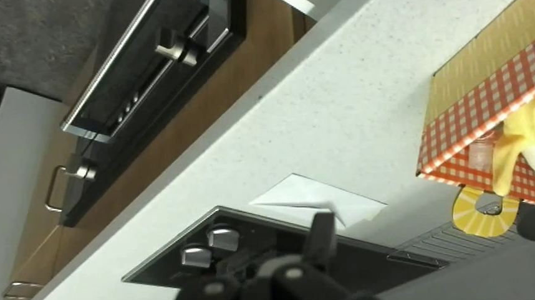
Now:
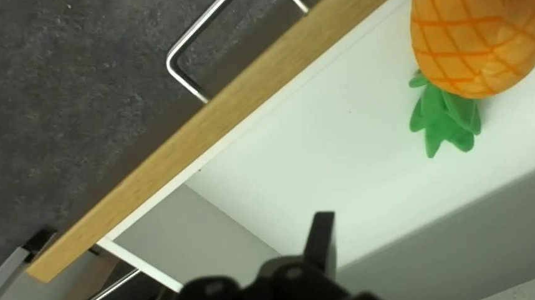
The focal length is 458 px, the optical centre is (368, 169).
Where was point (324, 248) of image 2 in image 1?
on the gripper
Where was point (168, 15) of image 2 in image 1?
out of view
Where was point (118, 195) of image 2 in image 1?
out of view
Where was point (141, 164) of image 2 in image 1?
out of view
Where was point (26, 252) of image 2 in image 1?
out of view
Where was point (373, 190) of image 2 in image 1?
out of view
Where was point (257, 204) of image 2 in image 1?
out of view
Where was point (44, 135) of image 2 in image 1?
out of view
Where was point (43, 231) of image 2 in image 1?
out of view
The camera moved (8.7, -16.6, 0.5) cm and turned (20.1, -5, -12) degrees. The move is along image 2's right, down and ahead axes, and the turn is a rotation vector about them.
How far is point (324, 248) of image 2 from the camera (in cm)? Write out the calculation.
Match in image 1: it moves with the camera, so can't triangulate
Depth by eye ≈ 13.0 cm
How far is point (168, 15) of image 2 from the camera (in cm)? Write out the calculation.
Match in image 1: out of view, so can't triangulate
Depth by eye ≈ 105.3 cm
